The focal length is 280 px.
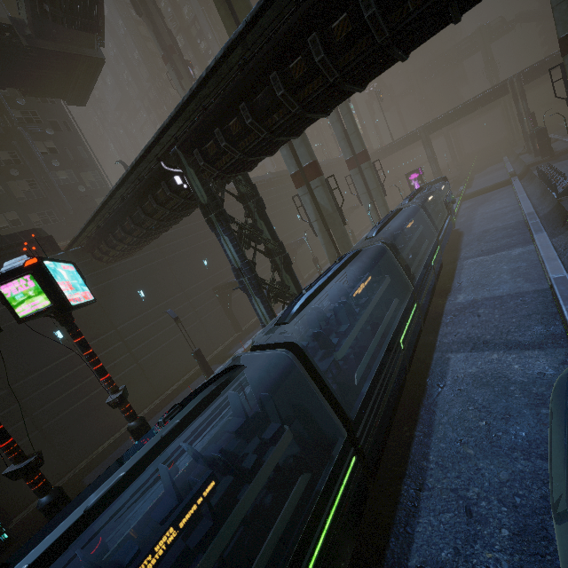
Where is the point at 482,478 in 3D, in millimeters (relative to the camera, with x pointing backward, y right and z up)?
(-7816, 5459, -5362)

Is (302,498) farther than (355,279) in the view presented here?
No

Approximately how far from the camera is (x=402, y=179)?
3105 inches

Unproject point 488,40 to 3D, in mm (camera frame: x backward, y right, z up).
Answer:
(-73500, 52943, 63049)

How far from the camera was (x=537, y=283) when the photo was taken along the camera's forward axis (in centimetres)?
1494

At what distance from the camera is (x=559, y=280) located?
1309 cm

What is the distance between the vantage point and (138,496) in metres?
11.8

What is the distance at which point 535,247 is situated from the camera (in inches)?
721

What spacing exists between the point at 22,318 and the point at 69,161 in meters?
29.9

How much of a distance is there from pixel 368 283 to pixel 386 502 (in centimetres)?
717

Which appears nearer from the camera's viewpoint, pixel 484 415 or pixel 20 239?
pixel 484 415

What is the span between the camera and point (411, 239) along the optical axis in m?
17.3

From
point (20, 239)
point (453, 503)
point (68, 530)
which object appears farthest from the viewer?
point (20, 239)

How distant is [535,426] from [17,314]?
1444cm

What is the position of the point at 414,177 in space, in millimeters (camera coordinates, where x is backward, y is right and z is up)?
(-40688, 18627, 15194)

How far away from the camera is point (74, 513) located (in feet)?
13.2

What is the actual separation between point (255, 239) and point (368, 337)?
6721 millimetres

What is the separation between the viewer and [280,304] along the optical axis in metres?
29.6

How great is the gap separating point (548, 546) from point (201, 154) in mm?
14172

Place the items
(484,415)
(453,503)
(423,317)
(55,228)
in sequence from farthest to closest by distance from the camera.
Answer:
(55,228), (423,317), (484,415), (453,503)

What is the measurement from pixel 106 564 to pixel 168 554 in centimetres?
99

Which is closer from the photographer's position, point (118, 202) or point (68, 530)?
point (68, 530)

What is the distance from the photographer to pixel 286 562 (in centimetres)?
508
